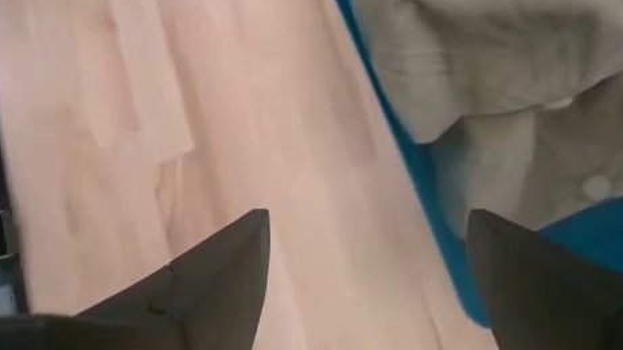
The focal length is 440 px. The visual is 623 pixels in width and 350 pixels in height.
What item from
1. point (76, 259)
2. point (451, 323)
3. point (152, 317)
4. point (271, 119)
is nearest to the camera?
point (152, 317)

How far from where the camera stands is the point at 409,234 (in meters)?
0.31

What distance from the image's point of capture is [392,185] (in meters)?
0.31

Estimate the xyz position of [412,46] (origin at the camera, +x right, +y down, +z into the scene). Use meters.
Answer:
(0.051, -0.064, 0.214)

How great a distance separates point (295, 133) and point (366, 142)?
2.22 inches

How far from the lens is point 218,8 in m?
0.37

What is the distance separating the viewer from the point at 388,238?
0.31 m

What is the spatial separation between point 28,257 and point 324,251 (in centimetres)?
27.8

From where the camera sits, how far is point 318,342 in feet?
1.06

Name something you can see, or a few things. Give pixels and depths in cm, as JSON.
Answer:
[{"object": "beige hat", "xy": [552, 55], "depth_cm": 20.5}]

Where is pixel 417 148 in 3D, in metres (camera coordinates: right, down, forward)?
(0.064, -0.016, 0.260)

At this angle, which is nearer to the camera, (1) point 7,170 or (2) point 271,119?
(2) point 271,119

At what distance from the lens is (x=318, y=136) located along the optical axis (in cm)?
33.3

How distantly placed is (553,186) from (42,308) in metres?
0.43

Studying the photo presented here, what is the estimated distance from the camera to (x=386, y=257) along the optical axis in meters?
0.31

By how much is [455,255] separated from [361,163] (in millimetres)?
106

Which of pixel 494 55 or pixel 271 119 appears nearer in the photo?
pixel 494 55

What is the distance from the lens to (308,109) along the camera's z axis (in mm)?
336
